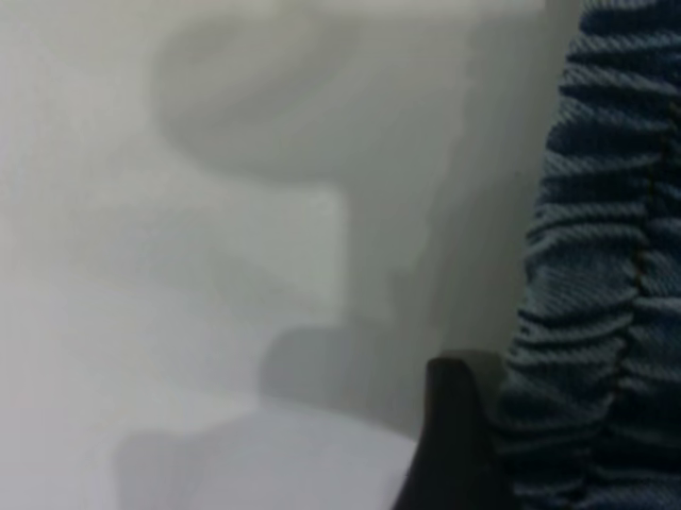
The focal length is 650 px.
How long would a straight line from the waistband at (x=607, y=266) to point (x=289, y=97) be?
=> 5.8cm
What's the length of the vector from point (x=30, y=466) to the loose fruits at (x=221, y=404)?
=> no loose fruits in view
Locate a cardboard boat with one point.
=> no cardboard boat in this image
